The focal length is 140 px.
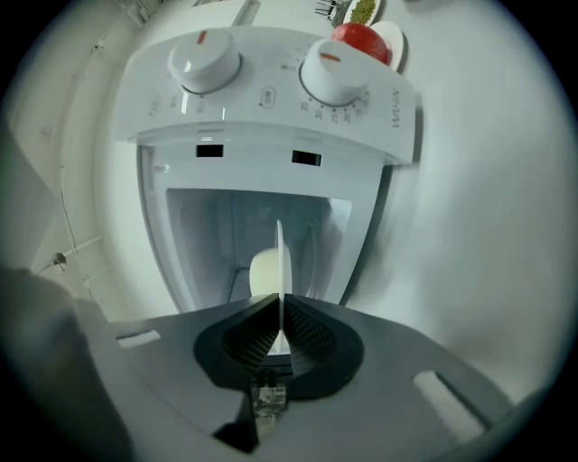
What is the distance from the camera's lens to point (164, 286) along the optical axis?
0.129m

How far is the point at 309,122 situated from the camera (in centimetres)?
7.3

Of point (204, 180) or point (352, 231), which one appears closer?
point (204, 180)

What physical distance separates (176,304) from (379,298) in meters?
0.260

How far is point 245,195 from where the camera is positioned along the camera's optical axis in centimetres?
34.7

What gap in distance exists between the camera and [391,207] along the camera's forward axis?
125 mm

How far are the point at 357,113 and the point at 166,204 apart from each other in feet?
0.560

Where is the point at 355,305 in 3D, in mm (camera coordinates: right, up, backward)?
(98, -111, -168)

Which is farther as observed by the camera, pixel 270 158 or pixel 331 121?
pixel 270 158

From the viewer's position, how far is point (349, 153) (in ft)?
0.341

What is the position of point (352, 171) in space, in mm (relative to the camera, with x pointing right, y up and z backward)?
(60, 51, -112)

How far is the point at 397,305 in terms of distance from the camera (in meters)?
0.105

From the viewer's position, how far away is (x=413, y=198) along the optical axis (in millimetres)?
99

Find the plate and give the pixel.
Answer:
(281, 262)

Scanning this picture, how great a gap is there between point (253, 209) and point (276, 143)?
0.284 m

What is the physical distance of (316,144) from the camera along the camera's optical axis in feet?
0.319

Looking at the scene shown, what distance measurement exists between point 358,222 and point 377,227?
34 millimetres

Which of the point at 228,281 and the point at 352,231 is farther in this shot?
the point at 228,281
